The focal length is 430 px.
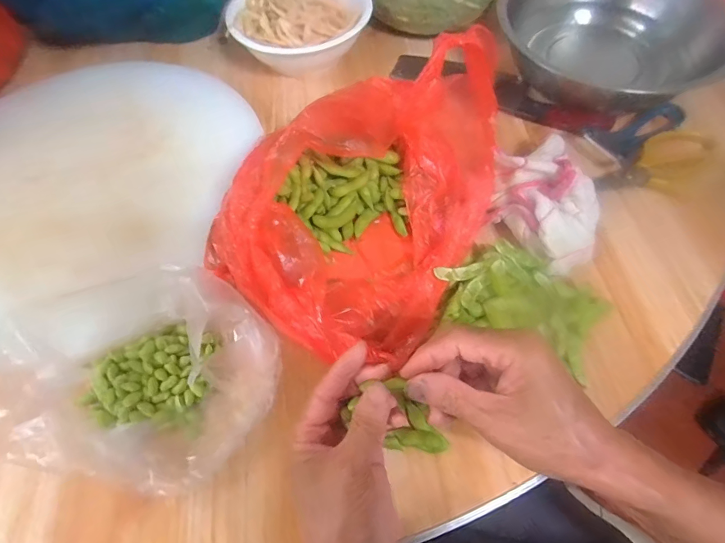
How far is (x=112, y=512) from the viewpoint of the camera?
13.54 inches

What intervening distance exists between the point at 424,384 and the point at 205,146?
1.297ft

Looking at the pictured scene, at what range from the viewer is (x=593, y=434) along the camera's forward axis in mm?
267

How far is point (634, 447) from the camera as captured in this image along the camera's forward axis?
0.275 meters

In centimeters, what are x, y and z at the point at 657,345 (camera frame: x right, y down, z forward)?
(27.0, 6.7, 41.0)

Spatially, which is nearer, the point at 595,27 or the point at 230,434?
the point at 230,434

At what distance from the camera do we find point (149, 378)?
369 millimetres

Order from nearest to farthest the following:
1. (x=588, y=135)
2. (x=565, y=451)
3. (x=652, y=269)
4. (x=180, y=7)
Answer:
(x=565, y=451) → (x=652, y=269) → (x=588, y=135) → (x=180, y=7)

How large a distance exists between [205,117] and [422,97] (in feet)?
1.059

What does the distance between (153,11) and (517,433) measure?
0.667 metres

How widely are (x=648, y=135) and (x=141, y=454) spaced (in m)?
0.672

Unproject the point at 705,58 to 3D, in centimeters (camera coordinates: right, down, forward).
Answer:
(40.7, -25.5, 52.3)

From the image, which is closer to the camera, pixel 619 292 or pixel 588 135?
pixel 619 292

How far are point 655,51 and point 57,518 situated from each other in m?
0.822

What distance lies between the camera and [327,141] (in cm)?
39.2

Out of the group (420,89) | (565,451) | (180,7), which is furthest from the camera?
(180,7)

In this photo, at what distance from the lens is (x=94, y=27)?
58.0 cm

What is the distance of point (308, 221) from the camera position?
0.446m

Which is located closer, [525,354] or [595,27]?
[525,354]

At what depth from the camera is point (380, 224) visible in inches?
18.36

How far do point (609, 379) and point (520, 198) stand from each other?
0.597 ft

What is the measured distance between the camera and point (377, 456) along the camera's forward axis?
327mm

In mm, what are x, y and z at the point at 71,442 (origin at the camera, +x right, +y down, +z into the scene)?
(-221, 129, 316)
